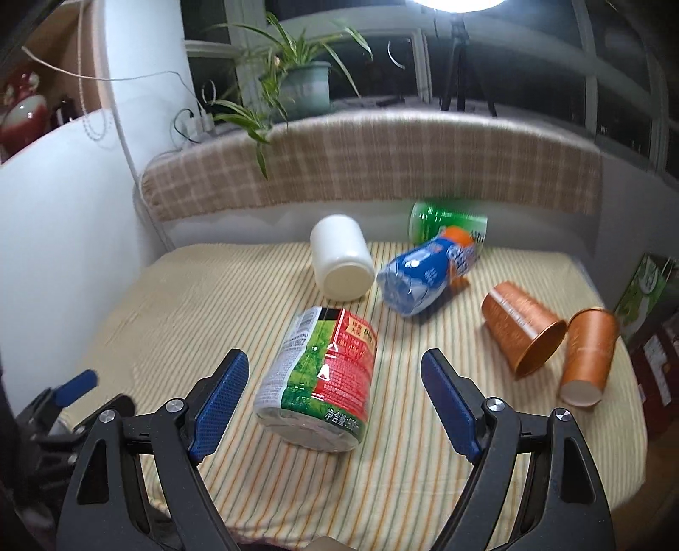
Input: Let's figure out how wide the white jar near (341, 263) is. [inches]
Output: 2.6 in or so.
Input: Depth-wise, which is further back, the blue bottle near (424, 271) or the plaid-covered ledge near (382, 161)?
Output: The farther one is the plaid-covered ledge.
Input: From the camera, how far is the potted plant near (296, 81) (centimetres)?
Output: 37.8 cm from the camera.
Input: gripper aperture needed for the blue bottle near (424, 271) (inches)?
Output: I'd say 2.3 in.
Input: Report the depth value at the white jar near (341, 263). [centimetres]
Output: Around 27.8 cm.
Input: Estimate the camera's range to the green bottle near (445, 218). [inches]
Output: Depth: 13.4 in.
